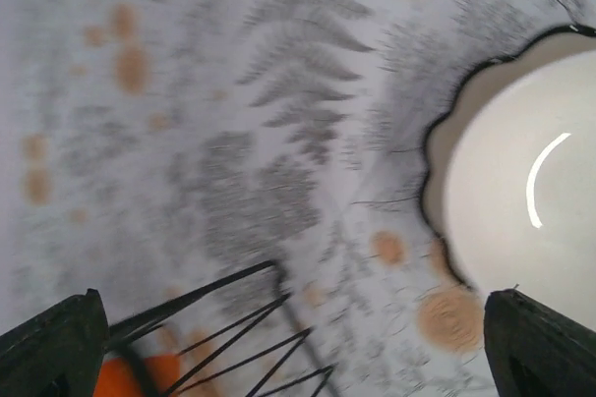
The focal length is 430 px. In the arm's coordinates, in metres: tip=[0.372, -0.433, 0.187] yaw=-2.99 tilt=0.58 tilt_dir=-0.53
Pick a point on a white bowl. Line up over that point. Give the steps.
White bowl: at (572, 180)
Going straight down, the gripper lands at: (414, 205)
Gap right in the picture ≈ 0.072 m
Gap up in the picture ≈ 0.012 m
Picture right, in the arm's axes = (cos(yaw), sin(yaw)) = (cos(-2.99), sin(-2.99)) = (-0.989, -0.151)
Picture up, in the arm's axes = (-sin(yaw), cos(yaw)) = (0.151, -0.989)
Move = gap right × picture right + gap up × picture up = 0.072 × (-0.989, -0.151) + 0.012 × (0.151, -0.989) = (-0.069, -0.023) m
New position = tip + move = (0.372, -0.433) + (-0.069, -0.023) = (0.303, -0.456) m
Length of the move = √((-0.069)² + (-0.023)²) = 0.073 m
Lined up before the move (within 0.02 m)? 0.073 ≥ 0.02, so no
